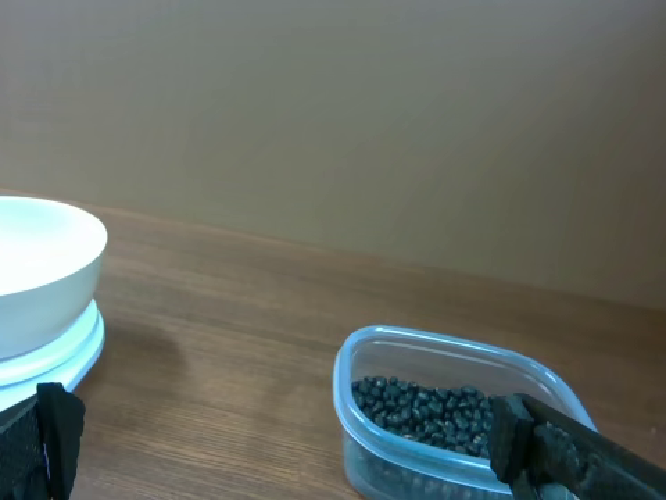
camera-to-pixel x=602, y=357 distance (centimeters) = 51.4
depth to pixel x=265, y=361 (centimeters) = 39.7
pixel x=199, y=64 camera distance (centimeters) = 54.8
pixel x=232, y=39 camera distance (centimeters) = 53.5
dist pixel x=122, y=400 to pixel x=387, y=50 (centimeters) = 46.3
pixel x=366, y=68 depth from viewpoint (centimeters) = 54.4
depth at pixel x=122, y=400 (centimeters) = 32.2
